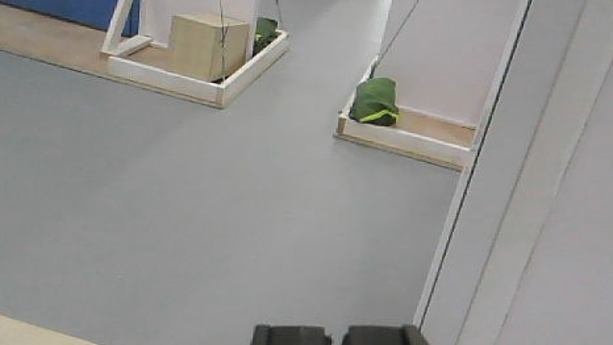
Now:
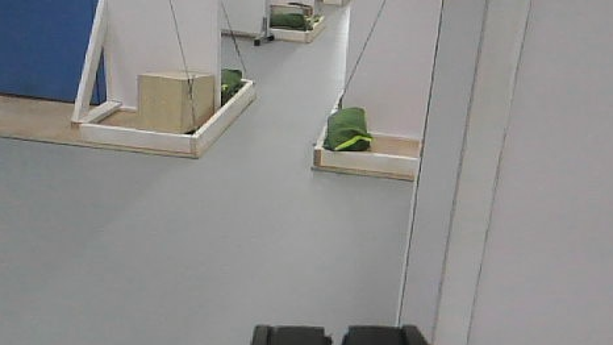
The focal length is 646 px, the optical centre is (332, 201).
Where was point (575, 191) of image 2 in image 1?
[605, 292]
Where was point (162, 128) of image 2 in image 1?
[190, 73]
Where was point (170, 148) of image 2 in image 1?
[196, 94]
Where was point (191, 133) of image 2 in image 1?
[218, 82]
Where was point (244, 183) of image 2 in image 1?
[264, 142]
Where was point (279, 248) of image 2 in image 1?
[291, 217]
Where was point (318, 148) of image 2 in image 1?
[344, 116]
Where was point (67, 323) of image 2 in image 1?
[74, 266]
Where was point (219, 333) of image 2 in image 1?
[220, 299]
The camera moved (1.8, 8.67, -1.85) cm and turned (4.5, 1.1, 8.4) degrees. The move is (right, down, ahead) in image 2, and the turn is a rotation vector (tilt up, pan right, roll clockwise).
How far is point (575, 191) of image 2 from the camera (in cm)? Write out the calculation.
Match in image 1: (605, 292)
Lens distortion: small
With the camera's turn undone = (605, 292) rotated by (-4.5, -1.1, -8.4) degrees = (608, 303)
Disparity in y = 303 − 191 = 112 px
Pixels from centre = 303 − 201 = 102 px
Depth = (focal length × move down − pixels from centre × move ahead) / disparity = (646 × 8.67 − 102 × (-1.85)) / 112 = (5600.82 − (-188.7)) / 112 = 5789.52 / 112 = 51.7 cm
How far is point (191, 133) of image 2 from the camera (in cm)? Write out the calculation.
Match in image 1: (218, 82)
Lens distortion: small
With the camera's turn undone = (218, 82) rotated by (-4.5, -1.1, -8.4) degrees = (194, 152)
Disparity in y = 152 − 133 = 19 px
Pixels from centre = 152 − 201 = -49 px
Depth = (focal length × move down − pixels from centre × move ahead) / disparity = (646 × 8.67 − (-49) × (-1.85)) / 19 = (5600.82 − 90.65) / 19 = 5510.17 / 19 = 290.0 cm
